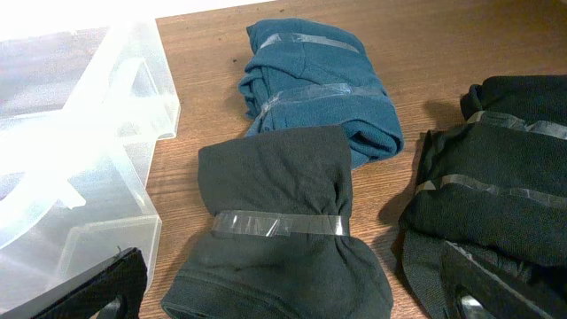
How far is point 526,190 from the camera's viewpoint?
192 mm

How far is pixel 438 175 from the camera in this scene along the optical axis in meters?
0.232

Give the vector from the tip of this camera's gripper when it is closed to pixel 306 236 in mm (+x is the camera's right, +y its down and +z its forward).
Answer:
(17, 16, 92)

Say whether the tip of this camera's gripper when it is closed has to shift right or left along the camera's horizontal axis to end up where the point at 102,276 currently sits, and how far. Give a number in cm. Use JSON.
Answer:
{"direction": "left", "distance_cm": 4.4}

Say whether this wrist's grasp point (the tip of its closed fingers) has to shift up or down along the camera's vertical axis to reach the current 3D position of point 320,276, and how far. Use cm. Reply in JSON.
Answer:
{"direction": "down", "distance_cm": 3.5}

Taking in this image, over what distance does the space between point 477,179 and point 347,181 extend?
10.1 centimetres

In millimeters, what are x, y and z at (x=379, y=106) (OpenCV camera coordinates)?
(85, -44, 247)

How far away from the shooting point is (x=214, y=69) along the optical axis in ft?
1.325

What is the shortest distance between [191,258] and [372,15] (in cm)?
47.3

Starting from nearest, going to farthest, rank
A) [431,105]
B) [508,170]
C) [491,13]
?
[508,170]
[431,105]
[491,13]

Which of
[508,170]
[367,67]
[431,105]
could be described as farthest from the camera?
[431,105]

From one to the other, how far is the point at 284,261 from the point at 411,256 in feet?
0.330

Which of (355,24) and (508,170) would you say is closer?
(508,170)

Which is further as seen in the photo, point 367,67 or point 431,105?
point 431,105

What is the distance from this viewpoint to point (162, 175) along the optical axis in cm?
28.4

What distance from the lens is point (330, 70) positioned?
275 mm

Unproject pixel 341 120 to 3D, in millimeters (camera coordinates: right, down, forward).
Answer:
(49, -31, 231)

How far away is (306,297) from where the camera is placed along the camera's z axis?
0.537ft

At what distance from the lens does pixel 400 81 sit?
357mm

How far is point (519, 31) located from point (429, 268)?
1.651ft

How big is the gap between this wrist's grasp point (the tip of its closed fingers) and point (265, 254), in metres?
0.093

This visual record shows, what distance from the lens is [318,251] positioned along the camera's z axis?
17.9 cm

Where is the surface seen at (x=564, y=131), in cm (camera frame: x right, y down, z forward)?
(21.2, -2.0, 21.3)

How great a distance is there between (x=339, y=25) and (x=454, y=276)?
46.5cm

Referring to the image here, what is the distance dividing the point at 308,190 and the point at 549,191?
160mm

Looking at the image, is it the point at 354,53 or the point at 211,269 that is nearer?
the point at 211,269

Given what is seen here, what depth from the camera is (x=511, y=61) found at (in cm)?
37.0
